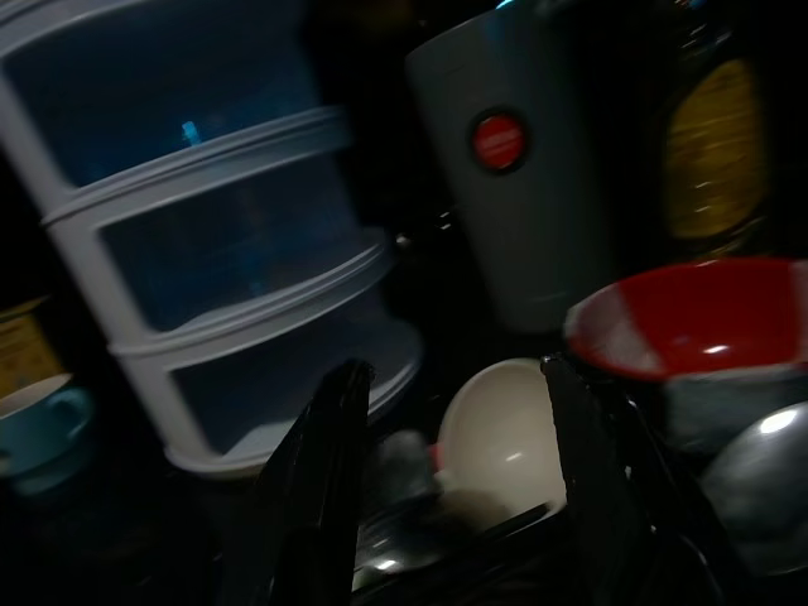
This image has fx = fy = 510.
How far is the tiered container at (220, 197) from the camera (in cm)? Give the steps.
Physical span ≈ 21.0 cm
Endpoints: (67, 263), (349, 143)
Apparent span = √((349 − 67)² + (263 − 143)²) = 306 px
Distance = focal length × physical span ÷ apparent span = 510 × 21.0 ÷ 306 = 35.0 cm
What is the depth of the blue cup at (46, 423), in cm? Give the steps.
Physical span ≈ 10.4 cm
Endpoints: (46, 379), (46, 489)
Apparent span = 489 − 379 = 110 px
Distance = focal length × physical span ÷ apparent span = 510 × 10.4 ÷ 110 = 48.2 cm
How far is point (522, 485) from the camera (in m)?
0.226
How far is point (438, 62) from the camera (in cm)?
37.2
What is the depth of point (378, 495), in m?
0.254
